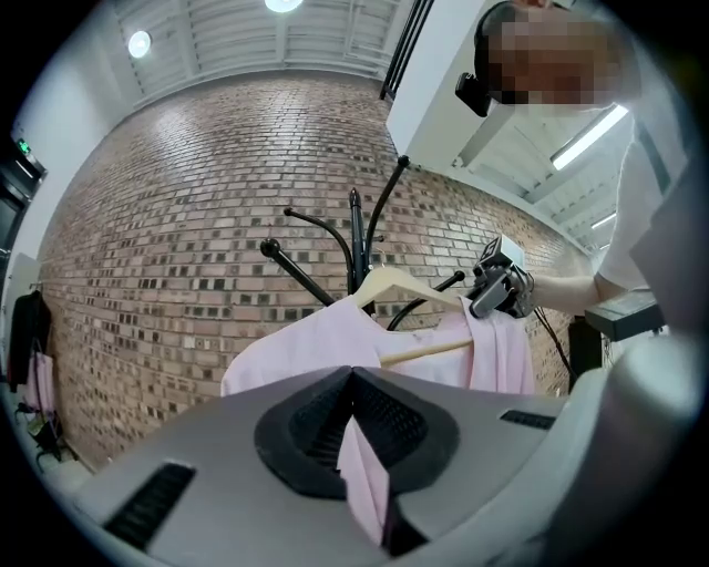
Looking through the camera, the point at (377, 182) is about 947 mm away.
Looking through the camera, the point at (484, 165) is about 1394 mm away.
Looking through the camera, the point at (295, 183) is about 823 mm away.
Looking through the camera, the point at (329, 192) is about 849 mm away.
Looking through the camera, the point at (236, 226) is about 694 mm away.
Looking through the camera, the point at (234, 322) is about 592 mm away.
